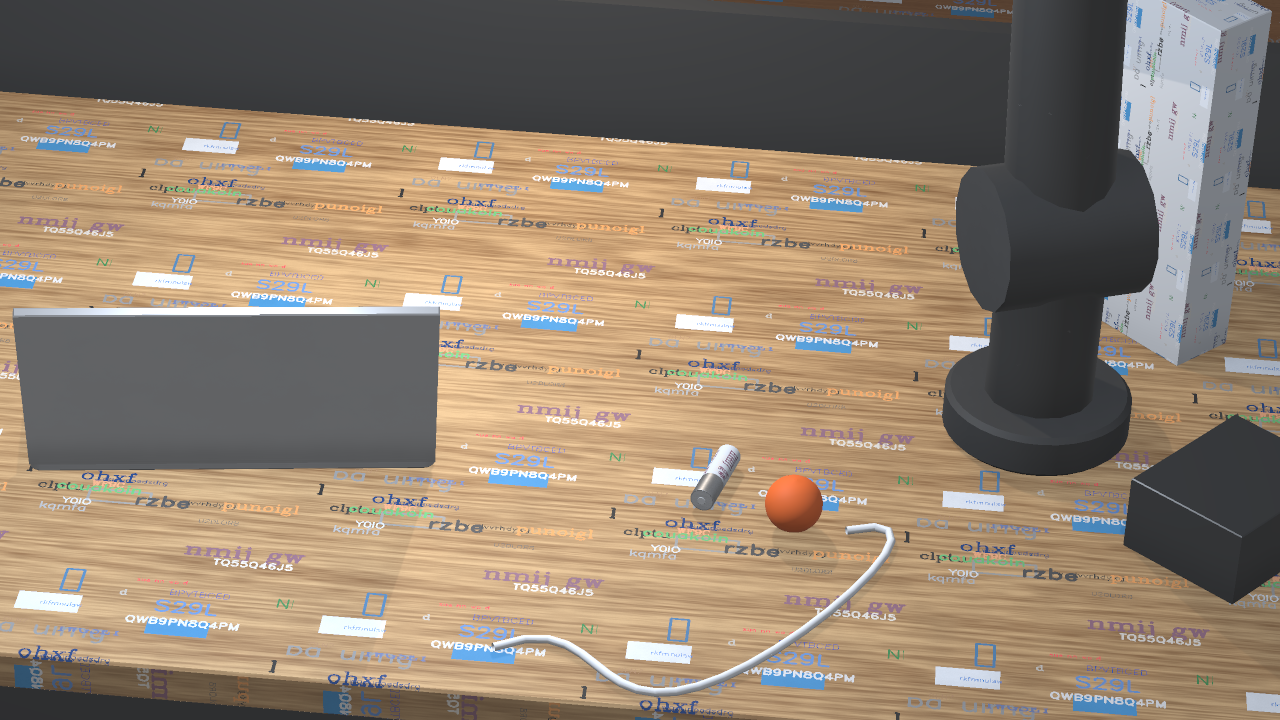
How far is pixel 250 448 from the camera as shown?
9.821ft

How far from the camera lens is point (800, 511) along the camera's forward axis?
294.7 centimetres

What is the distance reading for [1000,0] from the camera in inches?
224.21

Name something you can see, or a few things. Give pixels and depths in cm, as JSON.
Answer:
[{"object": "ball", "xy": [793, 503], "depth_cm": 294.6}, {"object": "battery", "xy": [715, 477], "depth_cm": 299.9}]

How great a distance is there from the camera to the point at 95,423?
9.703 feet

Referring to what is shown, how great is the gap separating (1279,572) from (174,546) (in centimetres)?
80.8

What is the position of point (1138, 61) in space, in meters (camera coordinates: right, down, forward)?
(0.384, -0.230, 3.100)

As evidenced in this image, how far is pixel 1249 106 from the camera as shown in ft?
10.13

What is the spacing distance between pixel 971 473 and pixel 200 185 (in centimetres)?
73.1

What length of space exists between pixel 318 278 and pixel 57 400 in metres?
0.37

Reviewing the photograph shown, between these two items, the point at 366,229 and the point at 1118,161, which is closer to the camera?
the point at 1118,161

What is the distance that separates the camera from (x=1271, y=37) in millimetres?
5632

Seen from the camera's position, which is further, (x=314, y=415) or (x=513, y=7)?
(x=513, y=7)

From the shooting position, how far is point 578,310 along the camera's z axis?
3.22 meters

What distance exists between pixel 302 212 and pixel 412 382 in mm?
434

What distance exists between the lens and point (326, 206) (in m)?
3.34

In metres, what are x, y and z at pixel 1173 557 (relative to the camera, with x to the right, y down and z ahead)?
(0.390, 0.144, 2.942)
